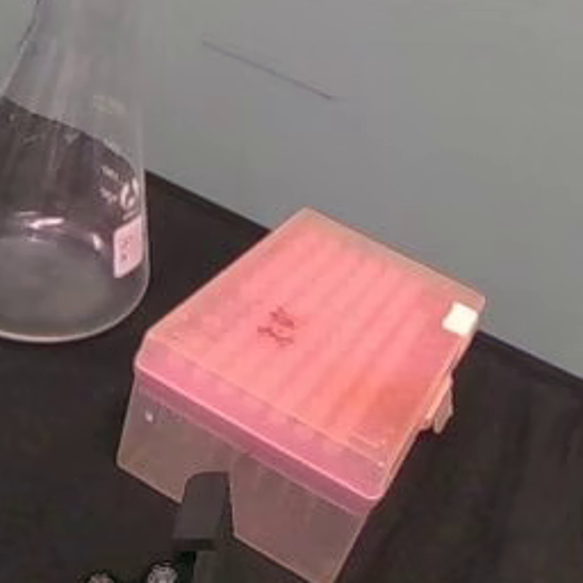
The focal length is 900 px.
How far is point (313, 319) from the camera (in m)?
0.30
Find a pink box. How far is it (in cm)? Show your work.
Position in the image: (294, 379)
Endpoints: (180, 308), (408, 446)
Size in pixels = √((408 − 180)² + (446 − 308)²) = 267 px
Real size ≈ 8.2 cm
Distance = focal length × real size ÷ size in pixels = 900 × 8.2 ÷ 267 = 27.6 cm
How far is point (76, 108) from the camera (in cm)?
30.1
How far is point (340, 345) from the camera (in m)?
0.29
